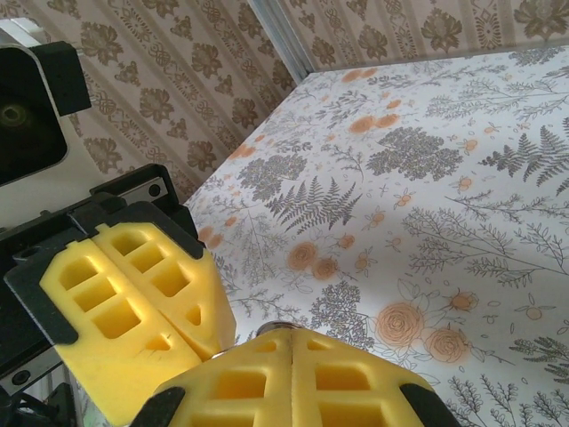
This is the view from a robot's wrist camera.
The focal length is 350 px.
Prompt: For this image, determine the depth of the point at <92, 63>. Round it. Spell it out.
Response: sixty centimetres

Prompt: Which one is farther, camera-wise: the point at <24, 377> or the point at <208, 338>?
Response: the point at <24, 377>

Prompt: depth from camera for the point at <66, 137>
Round it. Spell it out.
Response: twelve centimetres

Prompt: Which has the larger depth value, the point at <474, 131> or the point at <516, 223>?
Response: the point at <474, 131>

Prompt: Please report the distance between the lens and the point at <236, 30>. Round it. Spell it out.
Response: seventy-four centimetres

Prompt: What is the distance between the point at <208, 338> and the point at <474, 131>, measured point to point? Round it. Spell it out.
Response: forty centimetres

